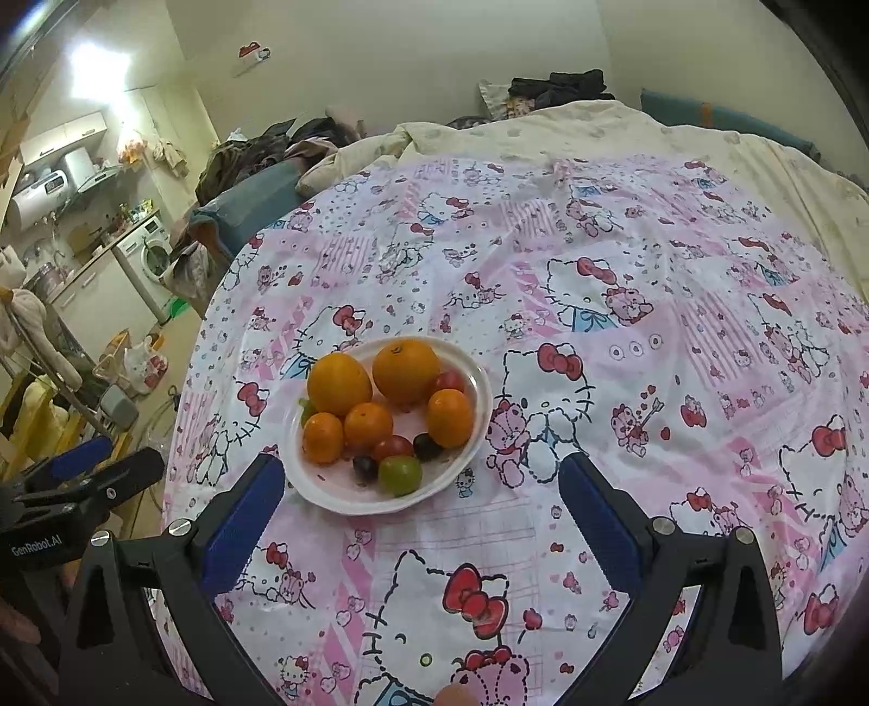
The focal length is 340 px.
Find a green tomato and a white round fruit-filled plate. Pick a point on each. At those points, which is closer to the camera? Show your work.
Green tomato: pixel (400, 474), depth ~ 23.0 cm
White round fruit-filled plate: pixel (333, 486), depth ~ 26.0 cm
Comparison: 23.0 < 26.0
Closer: green tomato
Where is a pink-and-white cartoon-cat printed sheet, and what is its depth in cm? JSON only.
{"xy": [644, 317], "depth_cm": 28.3}
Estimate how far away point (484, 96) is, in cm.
116.2
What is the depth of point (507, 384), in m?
0.291
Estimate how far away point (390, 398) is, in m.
0.308
